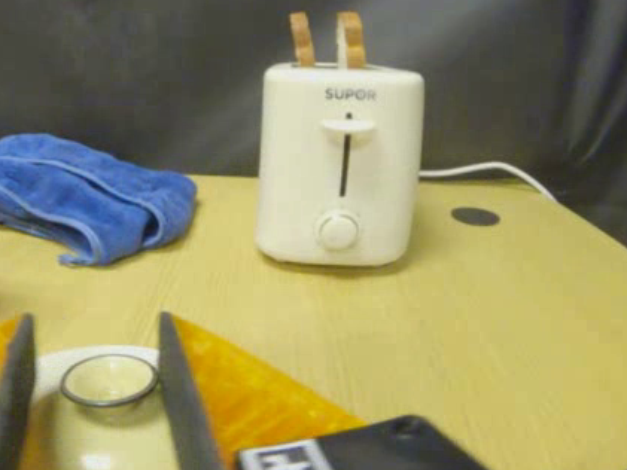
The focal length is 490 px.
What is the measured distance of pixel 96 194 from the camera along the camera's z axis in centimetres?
40.5

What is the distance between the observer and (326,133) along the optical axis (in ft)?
1.187

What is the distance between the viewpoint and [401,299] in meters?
0.379

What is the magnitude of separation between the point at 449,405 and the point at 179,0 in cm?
65.2

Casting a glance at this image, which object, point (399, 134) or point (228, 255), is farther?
point (228, 255)

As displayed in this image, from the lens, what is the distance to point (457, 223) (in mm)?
550

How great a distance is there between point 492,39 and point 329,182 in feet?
1.399

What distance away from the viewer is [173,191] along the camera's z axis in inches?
19.97

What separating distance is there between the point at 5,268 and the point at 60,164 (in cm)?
14.4

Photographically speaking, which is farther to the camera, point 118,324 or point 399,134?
point 399,134

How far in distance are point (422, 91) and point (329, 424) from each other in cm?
32.2

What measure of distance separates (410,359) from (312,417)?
0.216 metres

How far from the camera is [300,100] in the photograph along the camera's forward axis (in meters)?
0.355

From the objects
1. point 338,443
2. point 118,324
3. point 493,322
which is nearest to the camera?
point 338,443

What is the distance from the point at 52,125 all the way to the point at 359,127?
0.574 m

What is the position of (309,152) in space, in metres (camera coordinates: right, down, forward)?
(-0.003, -0.072, 0.372)

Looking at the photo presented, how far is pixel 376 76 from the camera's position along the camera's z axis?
34.6cm

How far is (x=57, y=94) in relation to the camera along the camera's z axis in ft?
2.131

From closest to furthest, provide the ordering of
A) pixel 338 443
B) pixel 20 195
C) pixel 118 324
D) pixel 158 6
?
pixel 338 443 < pixel 118 324 < pixel 20 195 < pixel 158 6

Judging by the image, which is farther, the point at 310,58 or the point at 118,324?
the point at 310,58

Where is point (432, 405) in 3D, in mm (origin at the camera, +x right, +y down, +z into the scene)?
(77, 111, 257)

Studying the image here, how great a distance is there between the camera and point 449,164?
27.63 inches

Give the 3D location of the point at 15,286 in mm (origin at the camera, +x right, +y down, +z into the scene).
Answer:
(-221, 55, 315)
